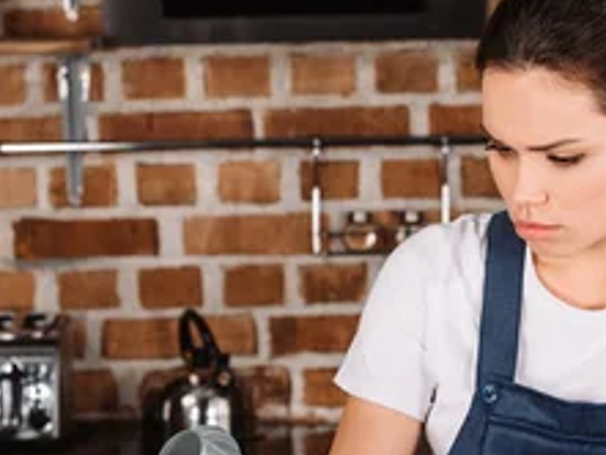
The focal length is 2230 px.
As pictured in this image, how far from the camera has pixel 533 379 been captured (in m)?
2.78

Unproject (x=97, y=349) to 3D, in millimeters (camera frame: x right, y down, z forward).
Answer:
(-392, 233, 4262)

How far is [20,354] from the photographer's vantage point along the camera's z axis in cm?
392

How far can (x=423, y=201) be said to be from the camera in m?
4.22

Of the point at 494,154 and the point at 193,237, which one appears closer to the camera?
the point at 494,154

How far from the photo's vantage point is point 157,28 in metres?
4.04

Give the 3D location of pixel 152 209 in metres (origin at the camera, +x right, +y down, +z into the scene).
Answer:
(-0.29, -0.03, 4.25)

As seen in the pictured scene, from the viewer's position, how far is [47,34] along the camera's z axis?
13.8ft

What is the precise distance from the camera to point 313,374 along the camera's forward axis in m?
4.24

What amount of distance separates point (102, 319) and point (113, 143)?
0.34m

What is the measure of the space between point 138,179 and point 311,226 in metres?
0.34

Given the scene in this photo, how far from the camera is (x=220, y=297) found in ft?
13.9

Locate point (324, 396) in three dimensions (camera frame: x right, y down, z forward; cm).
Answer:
(4, 32, 424)

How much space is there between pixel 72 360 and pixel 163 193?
0.36 m

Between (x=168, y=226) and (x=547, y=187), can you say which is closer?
(x=547, y=187)

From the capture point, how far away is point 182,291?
13.9 ft

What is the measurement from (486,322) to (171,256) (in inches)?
61.6

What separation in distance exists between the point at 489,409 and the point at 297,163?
1.54m

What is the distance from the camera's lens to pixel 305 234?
4241 millimetres

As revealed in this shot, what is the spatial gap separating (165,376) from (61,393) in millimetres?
187
